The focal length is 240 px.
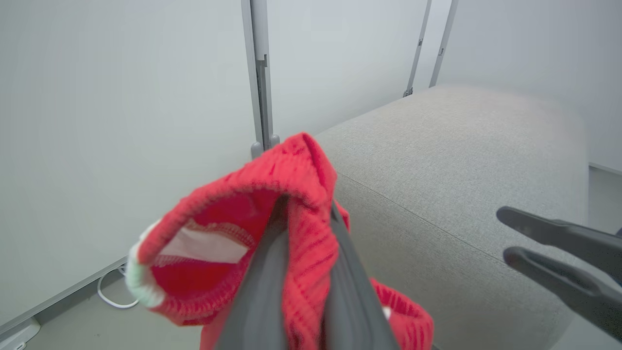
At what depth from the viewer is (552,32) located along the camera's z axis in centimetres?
88.3

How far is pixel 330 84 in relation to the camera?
92.6cm

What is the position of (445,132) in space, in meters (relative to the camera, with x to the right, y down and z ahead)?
(0.314, -0.081, 0.549)

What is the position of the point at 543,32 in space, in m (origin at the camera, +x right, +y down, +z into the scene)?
(0.941, -0.546, 0.904)

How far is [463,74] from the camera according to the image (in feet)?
3.87

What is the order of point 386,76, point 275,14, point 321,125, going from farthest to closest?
point 386,76 > point 321,125 > point 275,14

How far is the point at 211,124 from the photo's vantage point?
2.109 feet

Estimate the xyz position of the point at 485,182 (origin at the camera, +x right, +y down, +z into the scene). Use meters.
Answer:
(0.302, 0.025, 0.404)

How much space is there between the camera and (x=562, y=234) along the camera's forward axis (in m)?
0.12

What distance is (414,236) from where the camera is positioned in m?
0.38

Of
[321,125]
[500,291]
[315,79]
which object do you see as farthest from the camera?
[321,125]

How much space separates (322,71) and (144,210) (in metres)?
0.71

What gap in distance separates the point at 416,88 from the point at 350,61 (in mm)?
647

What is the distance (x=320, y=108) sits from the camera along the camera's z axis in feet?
3.10

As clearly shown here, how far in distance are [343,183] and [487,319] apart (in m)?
0.30

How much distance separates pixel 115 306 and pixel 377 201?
0.69 metres

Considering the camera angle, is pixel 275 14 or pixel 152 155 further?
pixel 275 14

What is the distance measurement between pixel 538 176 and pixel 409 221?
10.75 inches

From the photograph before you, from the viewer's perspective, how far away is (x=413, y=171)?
0.44 m

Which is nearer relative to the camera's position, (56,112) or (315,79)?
(56,112)

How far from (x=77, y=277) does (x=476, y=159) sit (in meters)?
0.93

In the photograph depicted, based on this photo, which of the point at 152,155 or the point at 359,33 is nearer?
the point at 152,155

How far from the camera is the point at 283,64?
73.3cm
